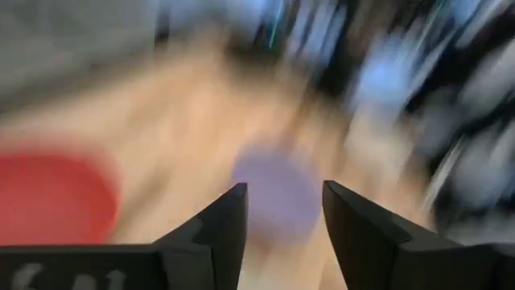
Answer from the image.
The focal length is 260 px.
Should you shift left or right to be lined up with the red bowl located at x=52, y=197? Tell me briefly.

Left.

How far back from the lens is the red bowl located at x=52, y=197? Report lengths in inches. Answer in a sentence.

I'd say 11.2 inches.

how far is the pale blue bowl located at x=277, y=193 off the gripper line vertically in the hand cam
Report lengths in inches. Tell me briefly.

4.9 inches down.

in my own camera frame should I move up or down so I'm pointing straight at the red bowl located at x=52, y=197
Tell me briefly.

Needs to go down.

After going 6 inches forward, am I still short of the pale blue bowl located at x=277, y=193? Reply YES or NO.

YES

